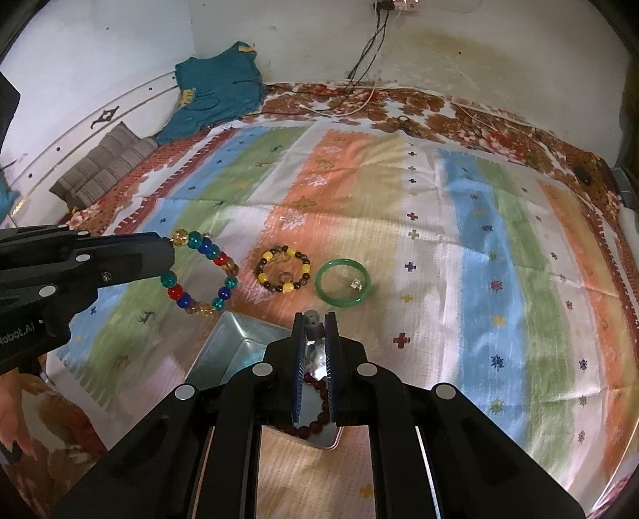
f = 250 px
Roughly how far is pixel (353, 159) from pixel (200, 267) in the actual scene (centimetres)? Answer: around 39.8 cm
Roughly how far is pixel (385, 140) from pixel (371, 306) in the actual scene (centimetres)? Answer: around 48.8 cm
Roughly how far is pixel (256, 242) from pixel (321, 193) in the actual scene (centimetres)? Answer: around 16.2 cm
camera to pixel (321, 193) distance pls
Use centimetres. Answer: around 46.3 cm
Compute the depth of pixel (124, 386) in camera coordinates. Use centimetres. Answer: around 21.6 cm
